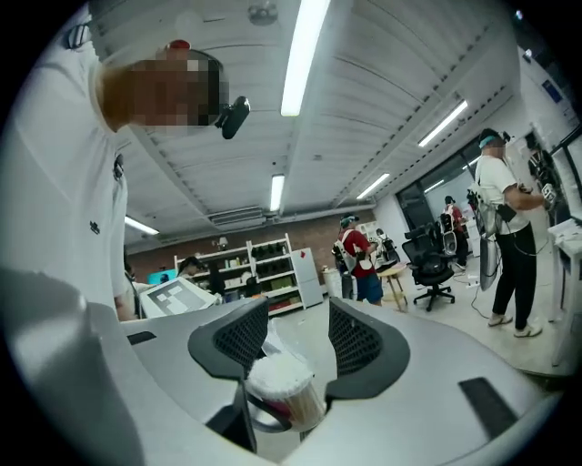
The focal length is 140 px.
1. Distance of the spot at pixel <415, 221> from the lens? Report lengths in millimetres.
3790 mm.
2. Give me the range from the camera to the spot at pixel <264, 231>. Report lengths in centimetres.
414.2 cm.
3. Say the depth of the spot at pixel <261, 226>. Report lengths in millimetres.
4075 mm.
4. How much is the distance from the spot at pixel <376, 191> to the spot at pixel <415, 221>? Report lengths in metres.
1.710 m.
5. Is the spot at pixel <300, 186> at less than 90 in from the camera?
No.
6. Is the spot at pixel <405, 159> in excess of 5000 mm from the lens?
No.
